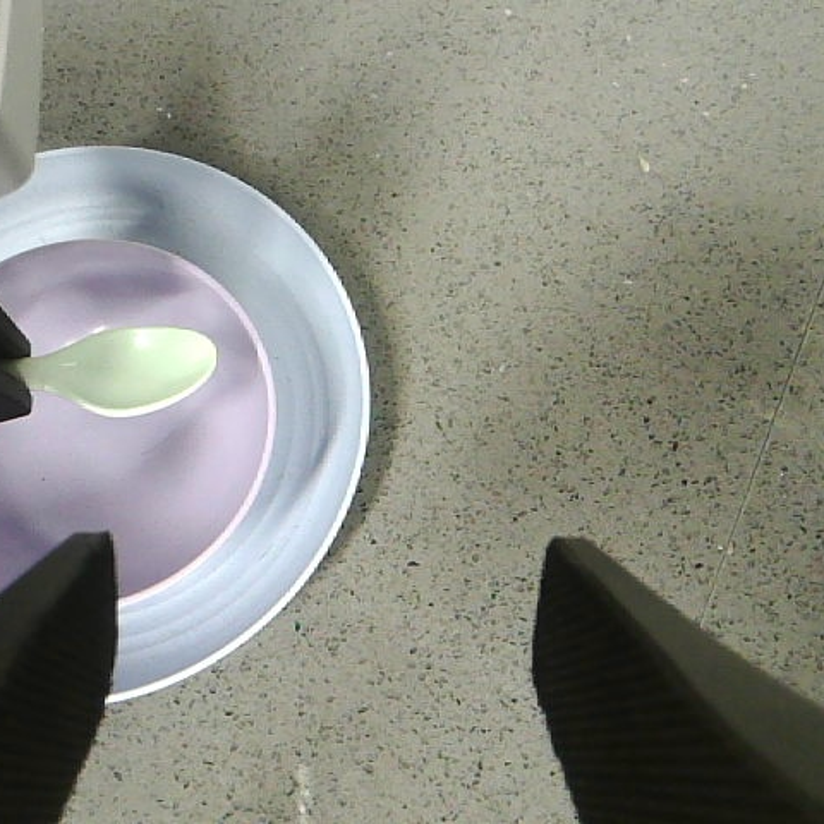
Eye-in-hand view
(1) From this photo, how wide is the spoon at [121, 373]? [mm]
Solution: My estimate is 28 mm.
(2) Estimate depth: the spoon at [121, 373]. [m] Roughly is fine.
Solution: 0.28 m, roughly.
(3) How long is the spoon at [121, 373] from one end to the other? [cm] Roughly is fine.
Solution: It's about 6 cm long.
